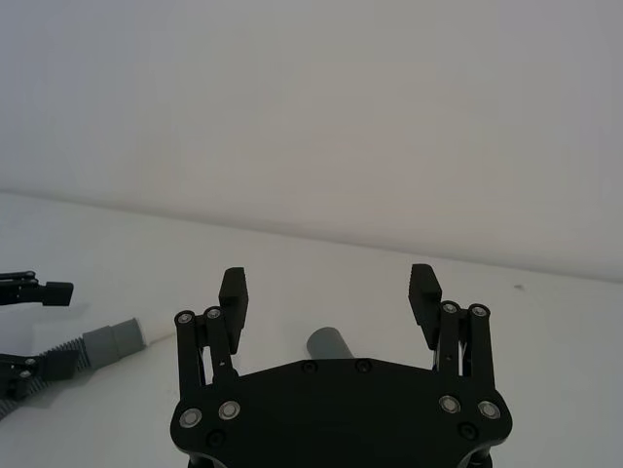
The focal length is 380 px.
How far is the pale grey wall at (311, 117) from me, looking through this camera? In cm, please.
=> 36.8 cm
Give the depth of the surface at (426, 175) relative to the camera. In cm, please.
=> 37.1 cm
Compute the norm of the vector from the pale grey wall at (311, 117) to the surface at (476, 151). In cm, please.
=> 15.6 cm
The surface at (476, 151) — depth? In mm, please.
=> 347 mm
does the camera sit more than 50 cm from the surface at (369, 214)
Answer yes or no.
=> no
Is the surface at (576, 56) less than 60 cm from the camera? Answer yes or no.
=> yes
